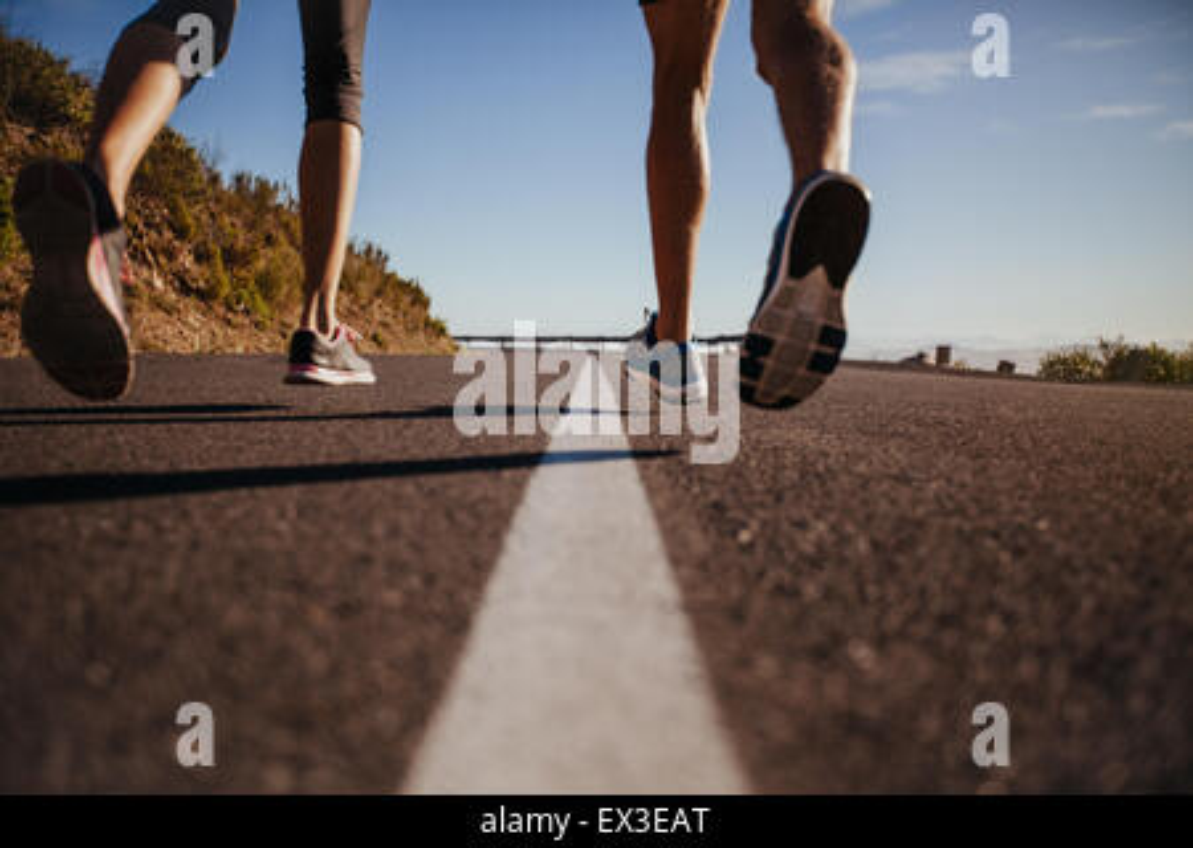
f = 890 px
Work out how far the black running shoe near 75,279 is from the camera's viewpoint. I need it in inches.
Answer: ~37.9 inches.
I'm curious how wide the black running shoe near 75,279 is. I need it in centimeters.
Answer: ~10.2 centimeters.
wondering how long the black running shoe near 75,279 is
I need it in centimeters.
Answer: ~26.0 centimeters.
